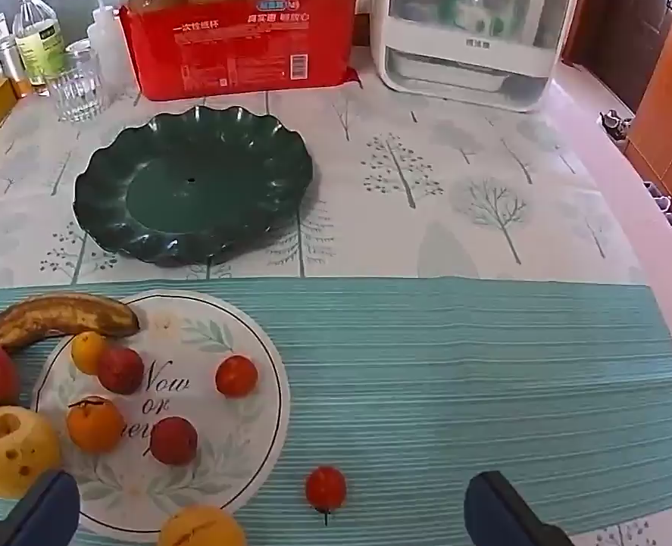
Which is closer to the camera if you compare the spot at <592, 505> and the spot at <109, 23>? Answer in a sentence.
Looking at the spot at <592, 505> and the spot at <109, 23>, the camera sits closer to the spot at <592, 505>.

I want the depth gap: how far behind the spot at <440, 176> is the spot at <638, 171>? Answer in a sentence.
With the spot at <440, 176> set to zero depth, the spot at <638, 171> sits at 138.5 centimetres.

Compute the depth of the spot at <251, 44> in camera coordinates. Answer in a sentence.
In camera coordinates, the spot at <251, 44> has a depth of 52.7 centimetres.

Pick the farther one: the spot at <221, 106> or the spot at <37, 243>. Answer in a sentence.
Of the spot at <221, 106> and the spot at <37, 243>, the one with the larger depth is the spot at <221, 106>.

